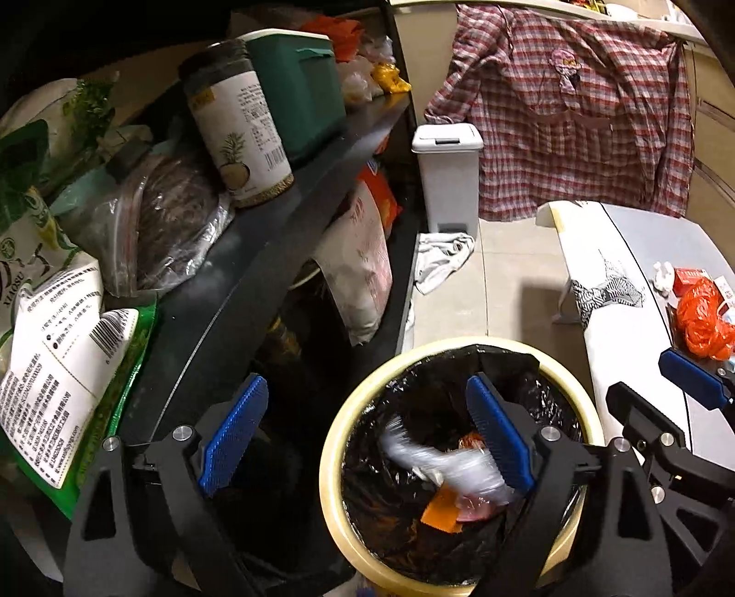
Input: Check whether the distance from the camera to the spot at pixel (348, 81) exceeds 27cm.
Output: yes
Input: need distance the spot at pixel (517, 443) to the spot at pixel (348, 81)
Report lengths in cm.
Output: 65.6cm
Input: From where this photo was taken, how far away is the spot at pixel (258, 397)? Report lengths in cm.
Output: 10.1cm
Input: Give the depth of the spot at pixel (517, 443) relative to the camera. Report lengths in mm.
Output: 66mm
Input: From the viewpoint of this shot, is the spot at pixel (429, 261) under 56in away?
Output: yes
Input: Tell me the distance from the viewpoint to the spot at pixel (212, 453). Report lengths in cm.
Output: 6.2cm
